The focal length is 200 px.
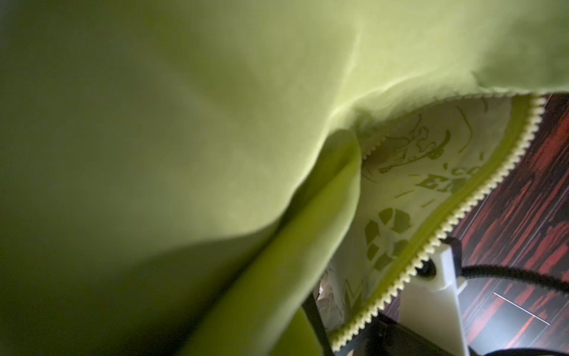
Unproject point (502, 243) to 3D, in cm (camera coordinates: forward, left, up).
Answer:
(49.6, -51.8, -14.3)

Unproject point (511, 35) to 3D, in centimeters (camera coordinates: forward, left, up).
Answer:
(6.1, -6.6, 4.2)

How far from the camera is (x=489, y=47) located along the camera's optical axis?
6.3 cm

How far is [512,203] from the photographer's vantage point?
0.48 m

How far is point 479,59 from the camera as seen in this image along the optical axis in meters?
0.07

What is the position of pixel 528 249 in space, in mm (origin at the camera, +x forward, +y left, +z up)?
(475, -561, -150)

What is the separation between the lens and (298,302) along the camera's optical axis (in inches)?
3.05

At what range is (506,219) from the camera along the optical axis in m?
0.49

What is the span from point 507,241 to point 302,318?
67.3 cm

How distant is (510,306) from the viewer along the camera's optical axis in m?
0.49

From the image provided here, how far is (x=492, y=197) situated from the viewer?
499 mm

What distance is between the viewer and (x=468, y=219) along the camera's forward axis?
521 mm

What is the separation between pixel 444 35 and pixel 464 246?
655 millimetres

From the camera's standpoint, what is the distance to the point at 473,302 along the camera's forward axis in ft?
1.73
